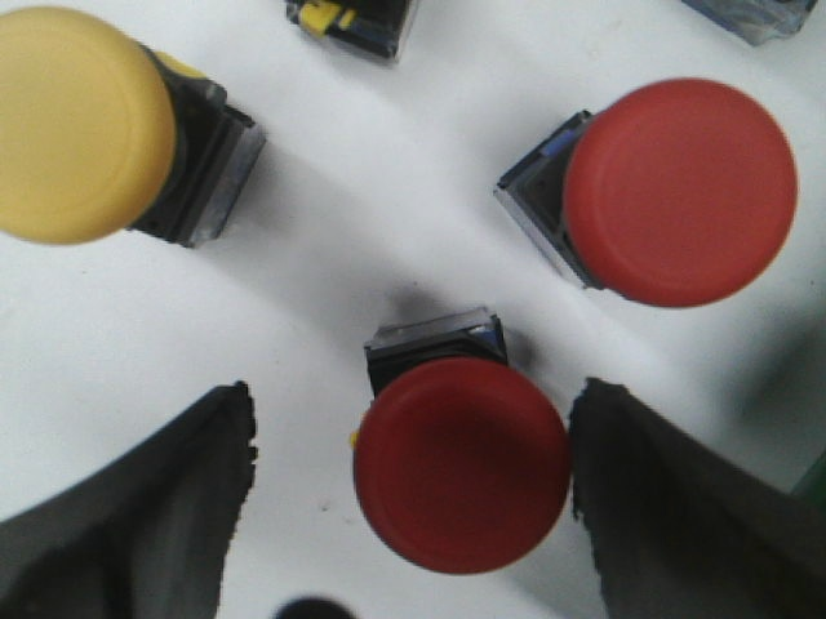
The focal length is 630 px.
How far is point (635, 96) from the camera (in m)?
0.105
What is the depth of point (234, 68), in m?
0.175
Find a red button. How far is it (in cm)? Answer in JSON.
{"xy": [461, 462], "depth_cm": 10.8}
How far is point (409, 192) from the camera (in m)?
0.179
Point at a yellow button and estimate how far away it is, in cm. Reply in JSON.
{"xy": [78, 123], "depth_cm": 10.1}
